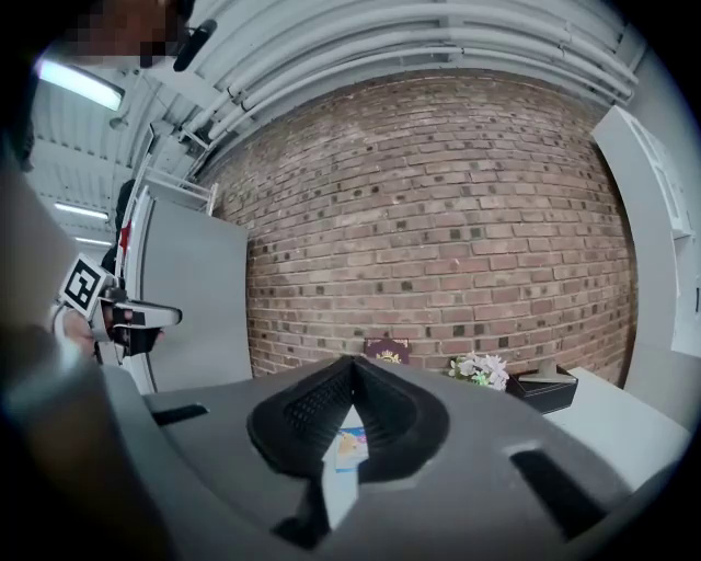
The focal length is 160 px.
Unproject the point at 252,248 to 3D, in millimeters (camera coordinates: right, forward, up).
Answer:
(-589, 890, 152)

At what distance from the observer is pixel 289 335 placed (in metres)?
0.751

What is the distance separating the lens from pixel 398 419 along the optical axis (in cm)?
6.0

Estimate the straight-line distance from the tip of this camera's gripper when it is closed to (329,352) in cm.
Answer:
64.5

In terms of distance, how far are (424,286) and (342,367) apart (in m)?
0.549

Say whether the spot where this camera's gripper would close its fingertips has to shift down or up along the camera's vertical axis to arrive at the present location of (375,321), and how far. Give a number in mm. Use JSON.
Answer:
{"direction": "down", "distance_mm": 133}

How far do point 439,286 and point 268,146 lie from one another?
140.6 centimetres

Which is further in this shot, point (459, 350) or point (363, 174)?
point (363, 174)

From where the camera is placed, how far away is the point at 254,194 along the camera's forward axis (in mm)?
937

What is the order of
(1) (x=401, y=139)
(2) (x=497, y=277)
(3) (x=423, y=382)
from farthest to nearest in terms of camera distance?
(1) (x=401, y=139) → (2) (x=497, y=277) → (3) (x=423, y=382)

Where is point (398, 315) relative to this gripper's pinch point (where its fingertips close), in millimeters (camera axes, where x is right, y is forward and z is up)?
(181, 486, -102)

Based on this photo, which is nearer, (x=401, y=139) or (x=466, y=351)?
(x=466, y=351)

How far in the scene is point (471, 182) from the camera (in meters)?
0.524

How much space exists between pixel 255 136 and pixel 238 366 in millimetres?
1715

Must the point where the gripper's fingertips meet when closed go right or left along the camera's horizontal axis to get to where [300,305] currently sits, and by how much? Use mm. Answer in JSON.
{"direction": "left", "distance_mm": 229}

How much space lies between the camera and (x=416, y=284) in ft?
1.899

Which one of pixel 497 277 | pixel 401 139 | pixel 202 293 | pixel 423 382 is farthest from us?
pixel 401 139

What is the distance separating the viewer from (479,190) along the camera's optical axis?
0.513m

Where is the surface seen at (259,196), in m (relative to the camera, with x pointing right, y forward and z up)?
(-0.589, 0.916, 0.491)

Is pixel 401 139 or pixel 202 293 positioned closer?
pixel 202 293

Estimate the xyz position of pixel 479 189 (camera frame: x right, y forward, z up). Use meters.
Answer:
(0.504, 0.512, 0.334)

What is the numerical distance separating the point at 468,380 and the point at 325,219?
80.1 cm

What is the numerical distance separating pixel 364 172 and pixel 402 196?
0.220 meters

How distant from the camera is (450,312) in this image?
0.530m

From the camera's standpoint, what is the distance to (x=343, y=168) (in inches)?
28.35

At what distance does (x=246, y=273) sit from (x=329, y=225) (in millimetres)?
593

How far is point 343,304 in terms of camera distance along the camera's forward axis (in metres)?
0.670
